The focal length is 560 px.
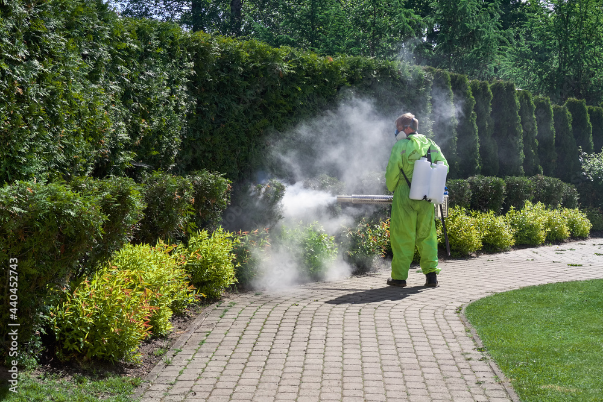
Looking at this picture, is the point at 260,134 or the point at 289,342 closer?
the point at 289,342

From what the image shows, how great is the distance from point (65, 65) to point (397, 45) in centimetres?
1320

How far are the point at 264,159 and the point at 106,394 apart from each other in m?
5.12

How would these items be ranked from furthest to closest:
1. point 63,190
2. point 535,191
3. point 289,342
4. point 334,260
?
point 535,191, point 334,260, point 289,342, point 63,190

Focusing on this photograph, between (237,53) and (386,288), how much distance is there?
148 inches

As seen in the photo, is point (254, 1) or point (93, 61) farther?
point (254, 1)

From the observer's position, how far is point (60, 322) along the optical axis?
151 inches

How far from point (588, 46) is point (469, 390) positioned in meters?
17.3

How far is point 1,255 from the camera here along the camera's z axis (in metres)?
3.31

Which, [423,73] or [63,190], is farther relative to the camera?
[423,73]

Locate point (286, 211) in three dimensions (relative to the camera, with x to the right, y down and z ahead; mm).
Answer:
(-199, 146, 7594)

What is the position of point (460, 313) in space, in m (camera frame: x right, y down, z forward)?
(1.59, 1.12, 5.63)

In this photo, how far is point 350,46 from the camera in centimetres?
1617

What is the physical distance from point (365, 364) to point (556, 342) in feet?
5.61

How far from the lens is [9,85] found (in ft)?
13.3

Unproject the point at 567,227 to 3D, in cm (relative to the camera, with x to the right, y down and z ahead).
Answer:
(547, 55, 1157)

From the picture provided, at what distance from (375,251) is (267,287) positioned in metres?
1.93

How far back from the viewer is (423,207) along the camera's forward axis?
684 centimetres

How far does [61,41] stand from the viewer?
15.4ft

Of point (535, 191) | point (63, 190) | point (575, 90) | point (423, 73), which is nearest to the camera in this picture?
point (63, 190)

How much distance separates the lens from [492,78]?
19859 mm

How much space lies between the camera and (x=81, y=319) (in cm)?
384

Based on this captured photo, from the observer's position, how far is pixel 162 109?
657cm
